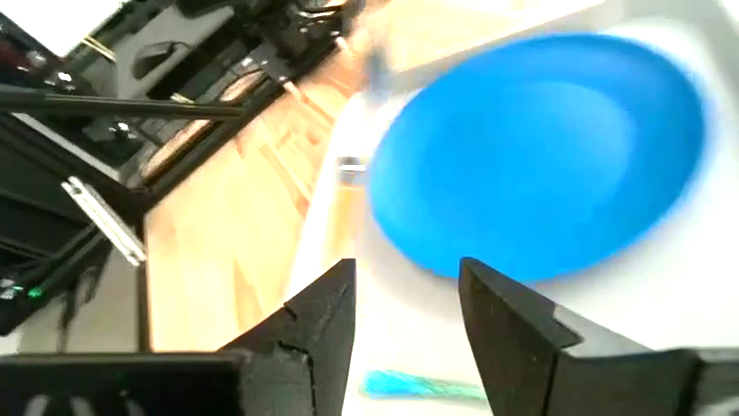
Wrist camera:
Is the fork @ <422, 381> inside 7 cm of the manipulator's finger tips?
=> No.
